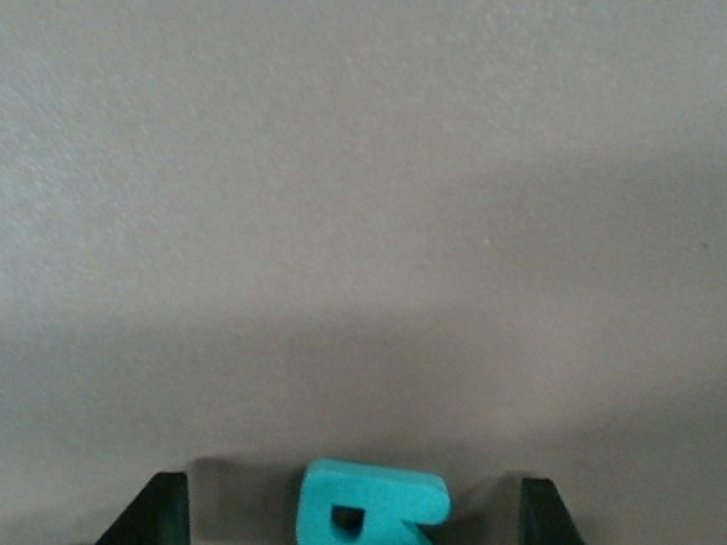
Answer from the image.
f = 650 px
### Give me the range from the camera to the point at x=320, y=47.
14.3 centimeters

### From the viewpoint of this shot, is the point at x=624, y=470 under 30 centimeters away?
yes

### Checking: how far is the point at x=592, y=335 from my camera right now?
14.8 centimeters

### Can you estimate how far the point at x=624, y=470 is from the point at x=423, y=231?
7.5 centimeters

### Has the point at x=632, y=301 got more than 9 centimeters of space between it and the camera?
yes

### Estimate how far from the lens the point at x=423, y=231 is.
14.7 centimeters

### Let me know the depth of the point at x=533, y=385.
15.0 centimeters

